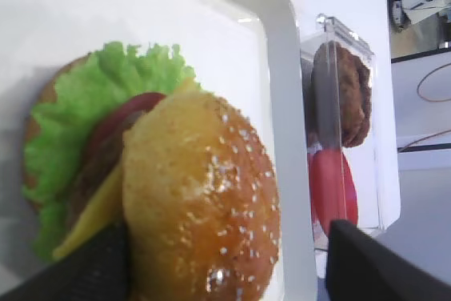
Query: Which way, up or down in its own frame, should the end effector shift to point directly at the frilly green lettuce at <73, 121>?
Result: Shift up.
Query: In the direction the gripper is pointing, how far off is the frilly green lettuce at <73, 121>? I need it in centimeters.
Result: Looks like 3.2 cm.
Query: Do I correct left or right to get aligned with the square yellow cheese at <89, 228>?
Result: For the square yellow cheese at <89, 228>, it's left.
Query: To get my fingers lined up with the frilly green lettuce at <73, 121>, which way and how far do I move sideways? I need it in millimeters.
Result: Probably 54 mm to the left.
